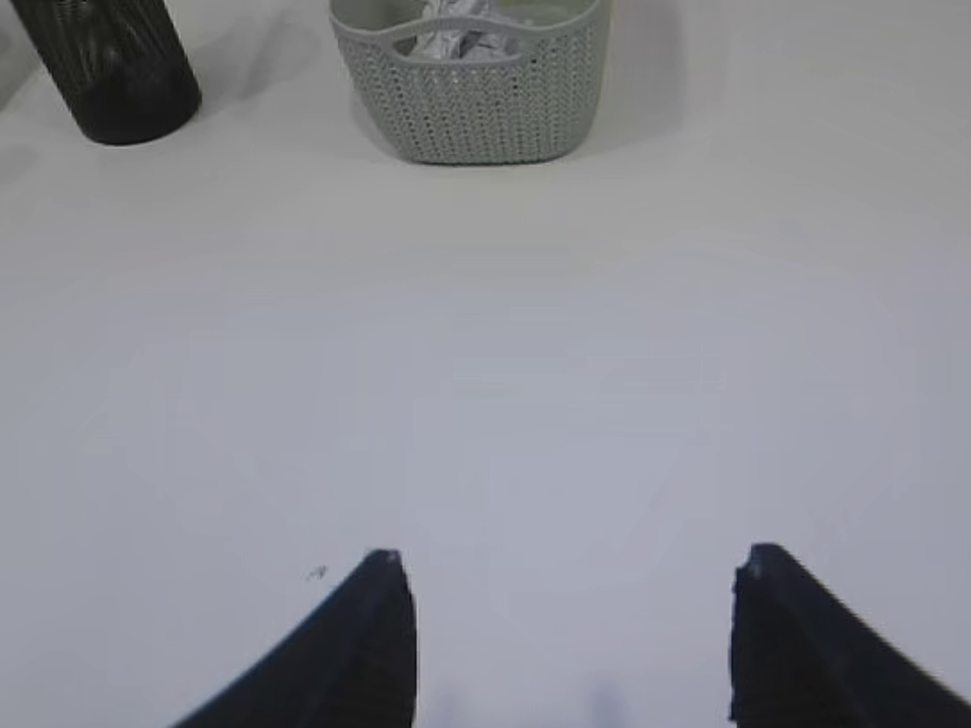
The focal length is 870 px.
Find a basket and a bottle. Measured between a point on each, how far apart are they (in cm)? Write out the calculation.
Basket: at (523, 108), depth ≈ 49.2 cm
Bottle: at (109, 47), depth ≈ 51.7 cm
Gap across the image ≈ 24.6 cm
Depth gap = 51.7 - 49.2 = 2.5 cm
Total distance = √(gap across the image² + depth gap²) = √(24.6² + 2.5²) = 24.7 cm
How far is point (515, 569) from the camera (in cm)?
36.5
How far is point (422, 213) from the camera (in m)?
0.507
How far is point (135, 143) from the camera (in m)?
0.563
